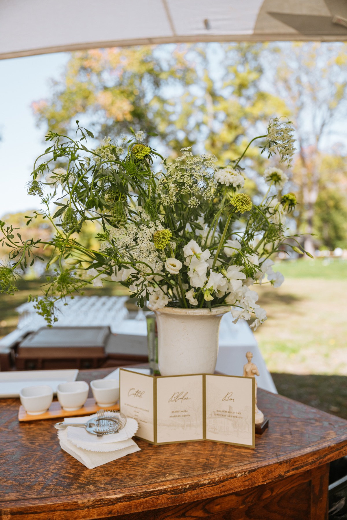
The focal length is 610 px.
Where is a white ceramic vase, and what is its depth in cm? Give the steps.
Position in the image: (188, 339)
Edges: (171, 375), (203, 309)
Size in the image = √((203 - 171)² + (375 - 309)²) = 73 px
Actual size ≈ 16.1 cm
Depth = focal length · actual size / size in the image = 610 · 16.1 / 73 = 134.5 cm
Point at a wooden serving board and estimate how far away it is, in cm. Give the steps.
Position in the image: (63, 413)
Edges: (18, 416), (118, 404)
Size in the image = √((118 - 18)² + (416 - 404)²) = 101 px
Actual size ≈ 23.6 cm
Depth = focal length · actual size / size in the image = 610 · 23.6 / 101 = 142.5 cm
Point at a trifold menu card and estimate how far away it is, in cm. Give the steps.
Position in the image: (190, 407)
Edges: (120, 400), (253, 414)
Size in the image = √((253 - 120)² + (414 - 400)²) = 134 px
Actual size ≈ 28.4 cm
Depth = focal length · actual size / size in the image = 610 · 28.4 / 134 = 129.3 cm
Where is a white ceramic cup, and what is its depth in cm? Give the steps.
Position in the image: (36, 399)
Edges: (21, 403), (52, 395)
Size in the image = √((52 - 21)² + (403 - 395)²) = 32 px
Actual size ≈ 7.4 cm
Depth = focal length · actual size / size in the image = 610 · 7.4 / 32 = 141.1 cm
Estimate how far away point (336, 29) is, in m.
2.074
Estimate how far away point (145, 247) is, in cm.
120.8
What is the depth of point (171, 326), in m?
1.352
